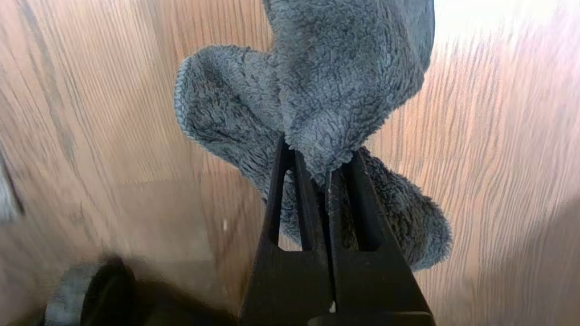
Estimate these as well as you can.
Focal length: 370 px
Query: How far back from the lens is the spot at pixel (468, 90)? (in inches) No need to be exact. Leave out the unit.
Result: 18
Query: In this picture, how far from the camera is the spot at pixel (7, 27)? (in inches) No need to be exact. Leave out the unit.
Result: 17
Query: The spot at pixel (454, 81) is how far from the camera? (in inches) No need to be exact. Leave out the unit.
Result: 18
